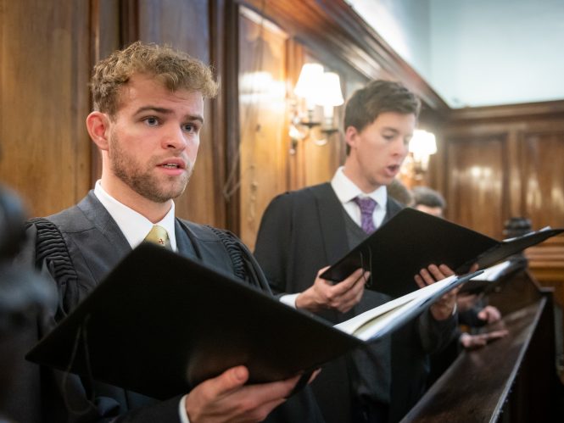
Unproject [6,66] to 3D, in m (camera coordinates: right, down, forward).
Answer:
(-0.89, -0.47, 2.04)

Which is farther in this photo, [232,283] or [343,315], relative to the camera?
[343,315]

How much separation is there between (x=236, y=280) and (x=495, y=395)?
1.44m

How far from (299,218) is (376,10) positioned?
4217mm

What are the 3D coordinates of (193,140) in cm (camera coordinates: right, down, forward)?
(-22, -18, 155)

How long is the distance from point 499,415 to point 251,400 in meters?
1.16

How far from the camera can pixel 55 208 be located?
2.24m

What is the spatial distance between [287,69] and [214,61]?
3.12 feet

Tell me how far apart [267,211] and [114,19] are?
1.00 meters

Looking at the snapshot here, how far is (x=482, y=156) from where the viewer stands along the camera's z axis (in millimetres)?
8042

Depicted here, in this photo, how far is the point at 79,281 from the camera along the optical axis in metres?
1.30

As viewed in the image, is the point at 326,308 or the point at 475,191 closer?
the point at 326,308

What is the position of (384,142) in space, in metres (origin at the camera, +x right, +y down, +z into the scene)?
(0.40, -0.27, 2.46)

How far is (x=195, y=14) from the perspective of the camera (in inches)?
121

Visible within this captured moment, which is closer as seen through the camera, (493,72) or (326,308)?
(326,308)

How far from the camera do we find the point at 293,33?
4156mm

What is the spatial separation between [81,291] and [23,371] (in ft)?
0.76

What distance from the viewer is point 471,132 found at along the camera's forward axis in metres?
8.08

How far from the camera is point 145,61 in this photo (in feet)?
4.97

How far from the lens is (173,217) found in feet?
5.11

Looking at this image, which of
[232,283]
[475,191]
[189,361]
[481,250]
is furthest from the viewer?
[475,191]

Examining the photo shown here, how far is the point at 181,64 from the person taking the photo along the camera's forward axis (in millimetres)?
1534

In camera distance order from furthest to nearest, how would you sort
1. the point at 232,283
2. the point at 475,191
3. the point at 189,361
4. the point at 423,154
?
1. the point at 475,191
2. the point at 423,154
3. the point at 189,361
4. the point at 232,283
